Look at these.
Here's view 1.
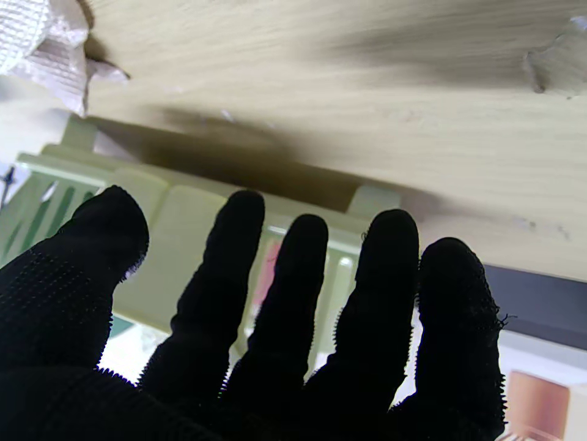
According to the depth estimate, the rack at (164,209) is 23.4 cm from the camera.
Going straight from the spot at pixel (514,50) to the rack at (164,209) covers 20.8 cm.
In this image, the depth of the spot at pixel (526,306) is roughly 56.5 cm.
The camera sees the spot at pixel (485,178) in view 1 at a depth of 24.6 cm.
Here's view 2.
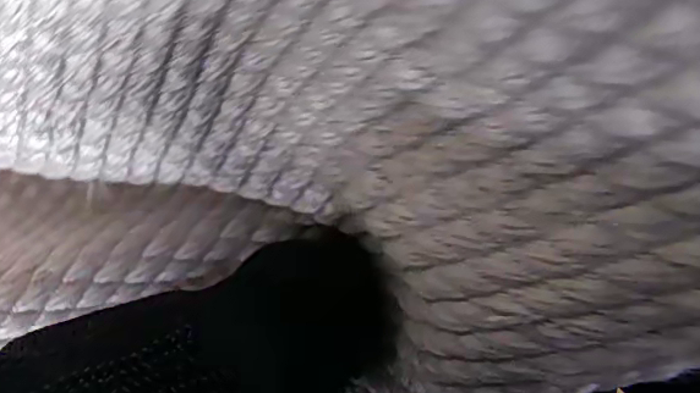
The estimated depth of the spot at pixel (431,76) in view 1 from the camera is 15.6 cm.
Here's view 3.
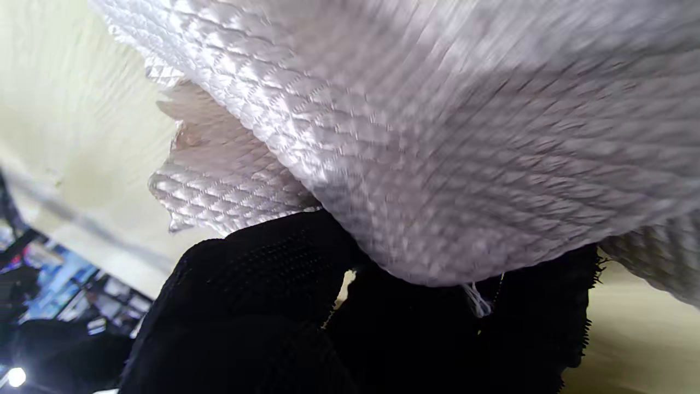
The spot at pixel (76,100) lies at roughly 15.6 cm from the camera.
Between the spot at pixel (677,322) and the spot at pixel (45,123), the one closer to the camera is the spot at pixel (677,322).
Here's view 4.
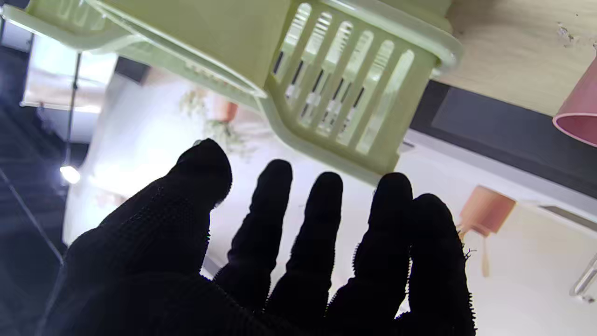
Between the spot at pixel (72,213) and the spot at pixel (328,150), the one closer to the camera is the spot at pixel (328,150).
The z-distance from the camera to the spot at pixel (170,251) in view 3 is 32.4 cm.
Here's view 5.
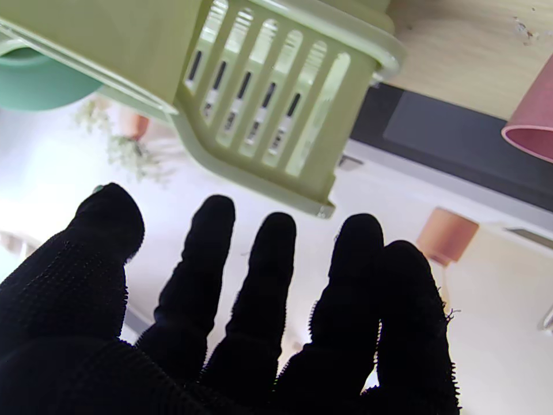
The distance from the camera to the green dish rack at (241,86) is 24.8 cm.
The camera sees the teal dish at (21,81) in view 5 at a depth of 23.5 cm.
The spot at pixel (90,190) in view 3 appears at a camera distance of 27.3 cm.
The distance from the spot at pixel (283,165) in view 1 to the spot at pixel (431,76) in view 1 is 17.9 cm.
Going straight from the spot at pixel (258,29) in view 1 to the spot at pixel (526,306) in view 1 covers 60.1 cm.
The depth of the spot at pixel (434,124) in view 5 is 59.2 cm.
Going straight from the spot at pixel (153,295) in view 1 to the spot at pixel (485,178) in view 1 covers 23.7 cm.
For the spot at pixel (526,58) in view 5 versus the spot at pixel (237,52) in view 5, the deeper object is the spot at pixel (526,58) in view 5.
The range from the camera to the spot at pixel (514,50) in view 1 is 13.3 cm.
